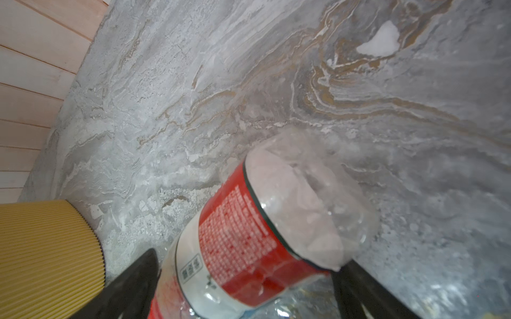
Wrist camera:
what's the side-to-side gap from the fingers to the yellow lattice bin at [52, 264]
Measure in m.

Left by 0.220 m.

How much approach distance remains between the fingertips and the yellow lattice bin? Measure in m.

0.066 m.

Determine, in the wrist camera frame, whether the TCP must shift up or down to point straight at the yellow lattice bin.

Down.

